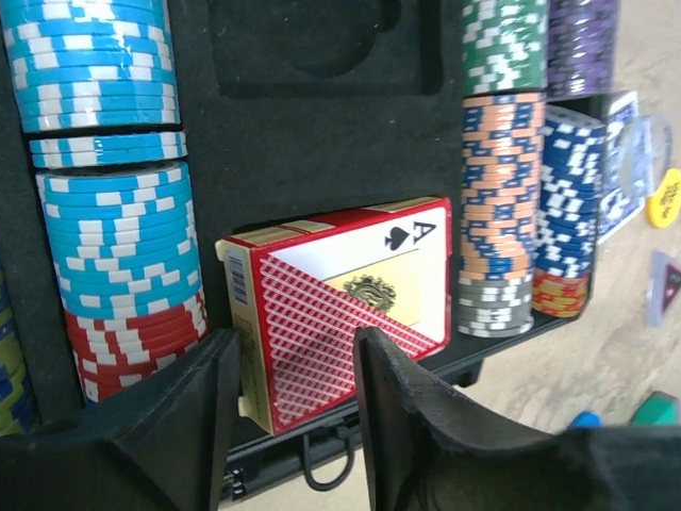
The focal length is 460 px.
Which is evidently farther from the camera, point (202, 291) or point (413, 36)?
point (413, 36)

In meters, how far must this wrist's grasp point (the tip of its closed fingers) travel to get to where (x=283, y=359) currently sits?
0.009

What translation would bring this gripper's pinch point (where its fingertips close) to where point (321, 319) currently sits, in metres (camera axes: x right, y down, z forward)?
(0.007, -0.004, 0.009)

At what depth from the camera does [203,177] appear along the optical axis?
0.453 ft

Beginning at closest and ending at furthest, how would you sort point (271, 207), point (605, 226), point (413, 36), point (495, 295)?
point (271, 207) < point (413, 36) < point (495, 295) < point (605, 226)

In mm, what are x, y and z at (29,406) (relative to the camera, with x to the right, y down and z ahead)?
(-87, 42, 123)

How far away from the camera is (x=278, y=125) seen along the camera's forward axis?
0.148 m

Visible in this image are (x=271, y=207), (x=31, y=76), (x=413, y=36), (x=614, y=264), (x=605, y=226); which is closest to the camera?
(x=31, y=76)

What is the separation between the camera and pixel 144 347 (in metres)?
0.123

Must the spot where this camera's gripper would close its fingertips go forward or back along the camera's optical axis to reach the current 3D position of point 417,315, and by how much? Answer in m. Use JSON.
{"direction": "forward", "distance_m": 0.038}

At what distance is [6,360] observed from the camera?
11.4cm

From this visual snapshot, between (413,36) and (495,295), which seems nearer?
(413,36)

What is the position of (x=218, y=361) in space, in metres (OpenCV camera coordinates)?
(-0.031, 0.027, 0.114)

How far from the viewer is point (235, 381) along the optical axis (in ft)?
0.454

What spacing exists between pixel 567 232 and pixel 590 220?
0.57 inches

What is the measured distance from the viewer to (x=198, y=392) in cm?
9.7

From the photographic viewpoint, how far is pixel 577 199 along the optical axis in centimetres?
22.4

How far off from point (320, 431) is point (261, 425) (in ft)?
0.250

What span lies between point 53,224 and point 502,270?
6.63 inches

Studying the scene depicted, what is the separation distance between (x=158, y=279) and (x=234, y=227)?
0.110ft

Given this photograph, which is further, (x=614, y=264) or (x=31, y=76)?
(x=614, y=264)

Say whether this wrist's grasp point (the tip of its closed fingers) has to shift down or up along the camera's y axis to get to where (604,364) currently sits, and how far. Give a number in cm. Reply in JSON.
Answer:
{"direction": "down", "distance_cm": 6.9}

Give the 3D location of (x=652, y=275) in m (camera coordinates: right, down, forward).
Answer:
(0.277, 0.018, 0.414)

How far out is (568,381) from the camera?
0.379 m

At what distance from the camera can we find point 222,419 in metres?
0.120

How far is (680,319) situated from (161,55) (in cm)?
53.9

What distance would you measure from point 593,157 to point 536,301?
0.248ft
